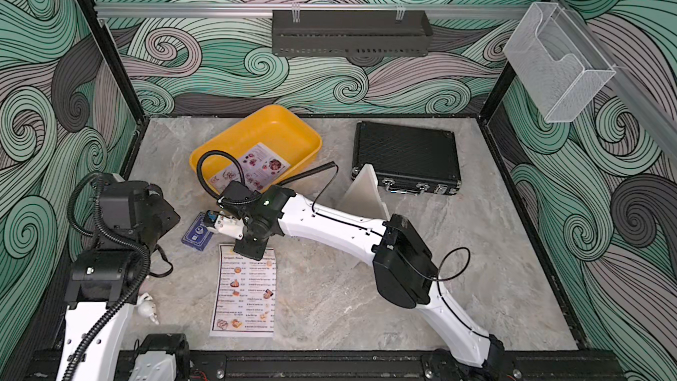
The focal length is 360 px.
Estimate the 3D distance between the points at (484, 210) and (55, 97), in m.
1.14
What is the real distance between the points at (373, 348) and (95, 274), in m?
0.60
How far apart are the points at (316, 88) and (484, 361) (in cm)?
84.7
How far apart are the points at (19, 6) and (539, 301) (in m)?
1.31
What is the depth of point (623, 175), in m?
0.76
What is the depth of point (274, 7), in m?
0.96
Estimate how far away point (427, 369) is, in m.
0.75
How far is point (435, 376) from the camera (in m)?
0.74
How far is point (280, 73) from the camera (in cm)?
116.3
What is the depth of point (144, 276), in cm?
49.3
